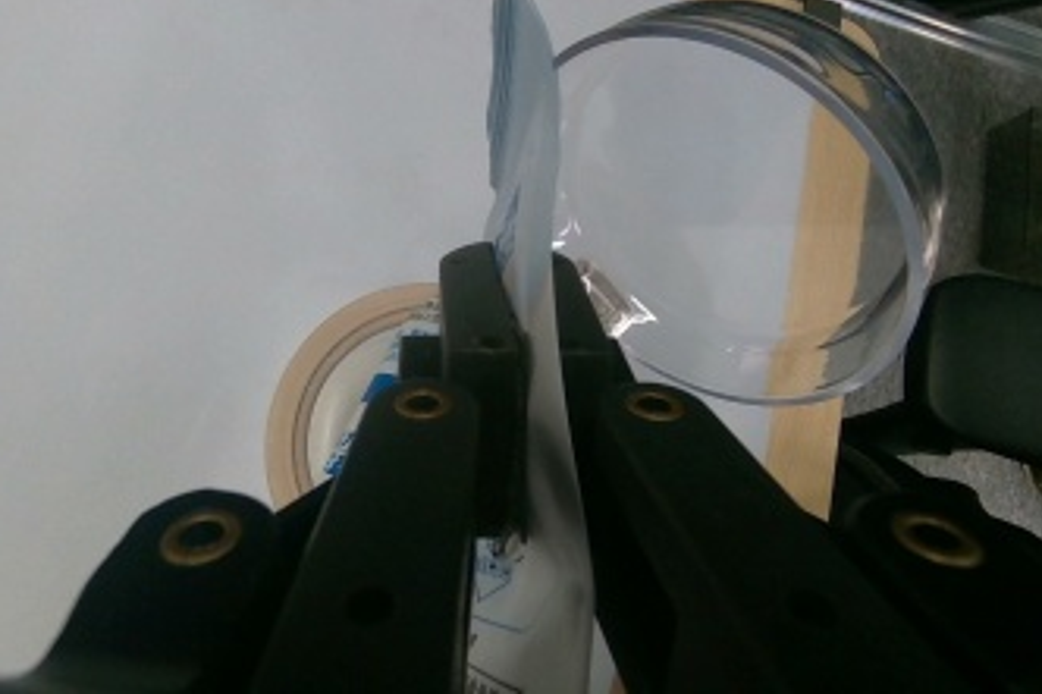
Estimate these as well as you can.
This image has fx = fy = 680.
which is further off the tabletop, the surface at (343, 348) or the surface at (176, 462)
the surface at (343, 348)
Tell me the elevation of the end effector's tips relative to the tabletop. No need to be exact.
15 centimeters
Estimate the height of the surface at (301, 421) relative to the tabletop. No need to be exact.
9 centimeters
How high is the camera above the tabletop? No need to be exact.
26 centimeters
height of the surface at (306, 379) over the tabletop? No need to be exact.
9 centimeters
